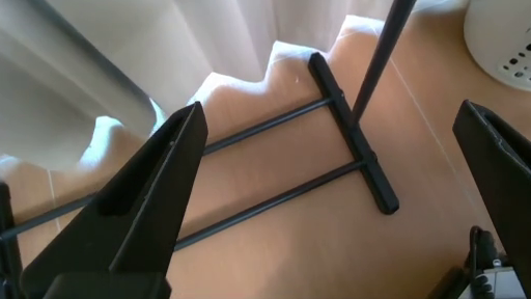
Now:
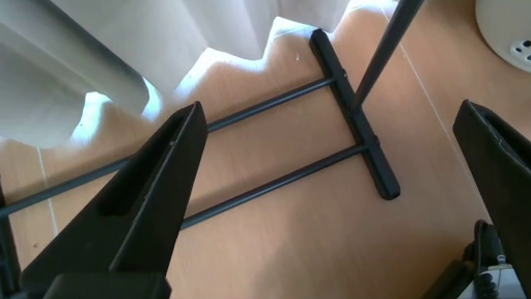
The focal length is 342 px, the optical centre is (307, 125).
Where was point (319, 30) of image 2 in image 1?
[317, 53]
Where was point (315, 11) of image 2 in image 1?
[312, 33]
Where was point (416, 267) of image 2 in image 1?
[417, 281]
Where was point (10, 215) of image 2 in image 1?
[19, 235]
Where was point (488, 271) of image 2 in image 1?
[484, 274]
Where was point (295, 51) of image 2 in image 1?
[294, 74]
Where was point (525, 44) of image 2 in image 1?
[511, 61]
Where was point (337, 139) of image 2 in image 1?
[336, 156]
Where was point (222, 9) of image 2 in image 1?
[225, 34]
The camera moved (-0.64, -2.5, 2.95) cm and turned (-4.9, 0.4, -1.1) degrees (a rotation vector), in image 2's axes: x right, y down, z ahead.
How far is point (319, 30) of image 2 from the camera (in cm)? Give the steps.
Same point in image 1: (317, 53)
Lens distortion: small
Corrected for the turn = (317, 53) rotated by (4.9, -0.4, 1.1) degrees = (316, 22)
Shift in y = 22 - 30 = -8 px, too small to triangulate
Depth by eye ≈ 77.6 cm
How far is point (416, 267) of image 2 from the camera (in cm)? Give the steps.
Same point in image 1: (417, 281)
Lens distortion: small
Corrected for the turn = (417, 281) rotated by (4.9, -0.4, 1.1) degrees = (408, 249)
Shift in y = 249 - 267 = -18 px
Pixels from centre = 249 - 125 = 124 px
Depth = (focal length × move down - pixels from centre × move ahead) / shift = (342 × (-2.5) - 124 × 2.95) / (-18) = (-855 - 365.8) / (-18) = -1220.8 / (-18) = 67.8 cm
